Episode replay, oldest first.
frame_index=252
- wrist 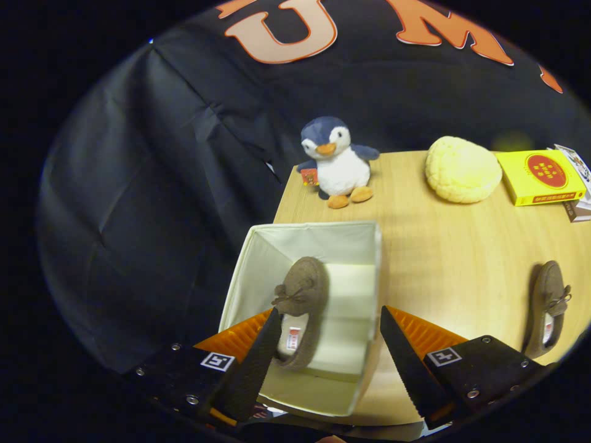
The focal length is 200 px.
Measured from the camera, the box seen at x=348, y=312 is 31 cm away.
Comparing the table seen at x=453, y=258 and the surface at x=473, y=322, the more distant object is the table seen at x=453, y=258.
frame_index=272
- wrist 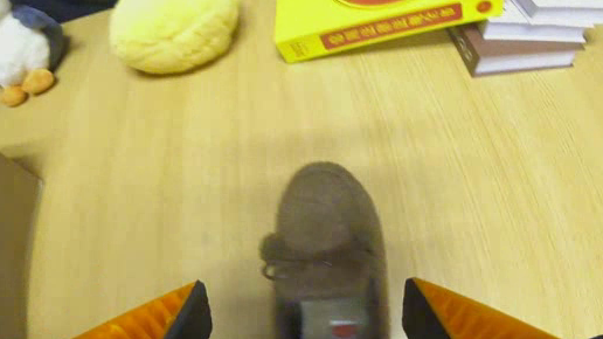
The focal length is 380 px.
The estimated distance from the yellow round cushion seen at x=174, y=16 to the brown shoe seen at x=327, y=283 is 34 cm.
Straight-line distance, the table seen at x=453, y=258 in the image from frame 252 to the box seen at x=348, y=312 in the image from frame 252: 23 cm.
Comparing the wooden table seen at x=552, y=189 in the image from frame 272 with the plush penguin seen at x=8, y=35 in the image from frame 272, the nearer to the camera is the wooden table.
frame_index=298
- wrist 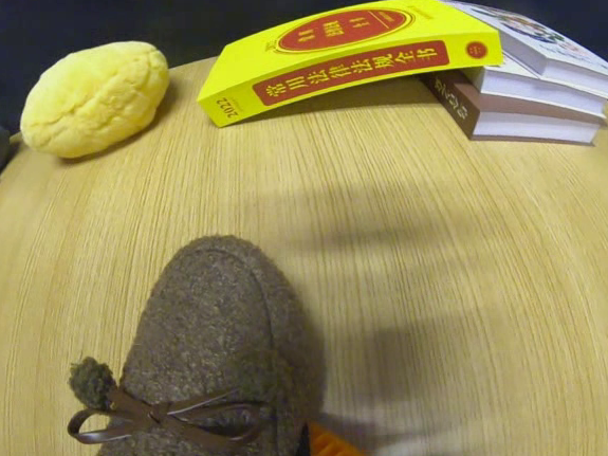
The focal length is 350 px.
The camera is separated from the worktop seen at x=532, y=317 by 16 cm.
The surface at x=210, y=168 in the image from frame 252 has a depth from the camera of 72 cm.
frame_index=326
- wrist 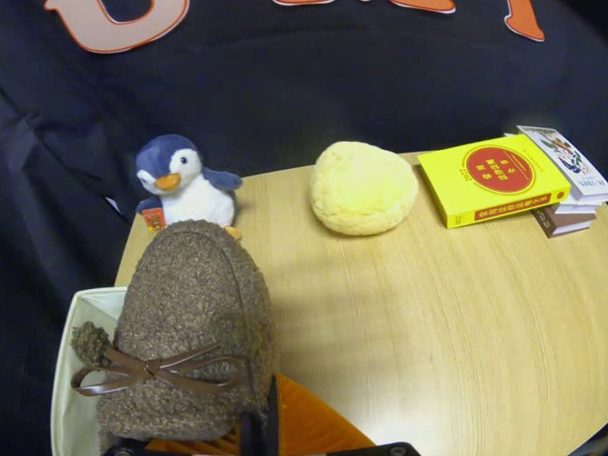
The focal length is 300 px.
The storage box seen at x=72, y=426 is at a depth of 17 cm.
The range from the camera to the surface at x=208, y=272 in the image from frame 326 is 14 cm.
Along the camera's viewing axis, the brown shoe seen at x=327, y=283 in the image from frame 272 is 24 cm out.
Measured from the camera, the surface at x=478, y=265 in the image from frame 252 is 25 cm away.
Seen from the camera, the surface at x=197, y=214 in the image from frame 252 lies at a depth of 71 cm.
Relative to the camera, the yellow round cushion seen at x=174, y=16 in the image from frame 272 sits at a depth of 37 cm.
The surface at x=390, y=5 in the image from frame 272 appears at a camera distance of 37 cm.
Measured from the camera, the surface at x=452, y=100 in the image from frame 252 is 33 cm away.
